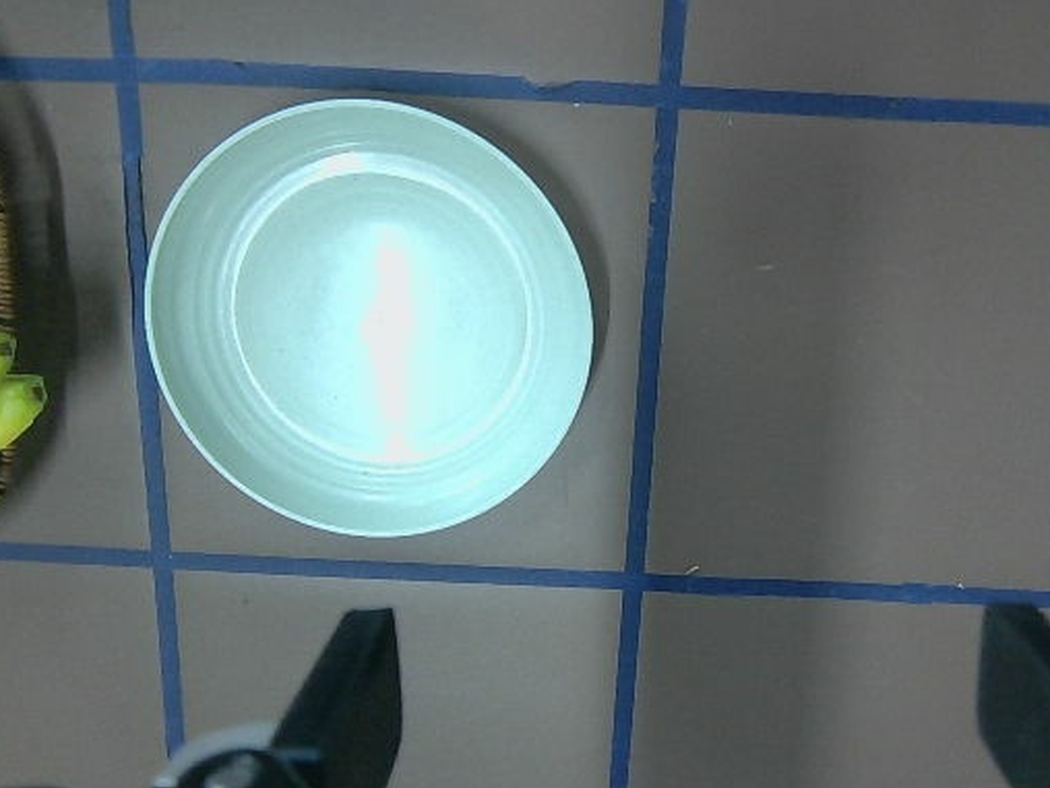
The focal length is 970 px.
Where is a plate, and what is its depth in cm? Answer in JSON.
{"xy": [368, 311], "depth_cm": 44.9}
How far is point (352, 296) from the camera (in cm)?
44.7
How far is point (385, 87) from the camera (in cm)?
42.6
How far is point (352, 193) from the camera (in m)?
0.43
